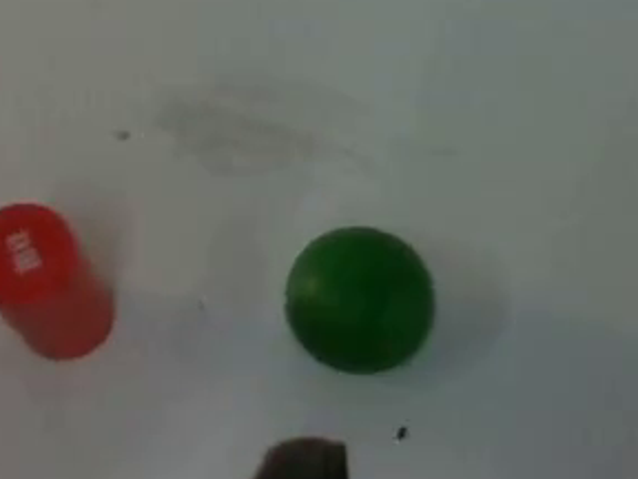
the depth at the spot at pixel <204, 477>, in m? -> 0.403
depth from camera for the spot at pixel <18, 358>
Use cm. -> 41.7
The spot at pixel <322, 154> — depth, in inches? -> 17.4
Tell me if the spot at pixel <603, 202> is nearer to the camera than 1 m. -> Yep
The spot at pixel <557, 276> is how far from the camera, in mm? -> 426
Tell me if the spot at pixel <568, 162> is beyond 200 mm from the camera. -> Yep
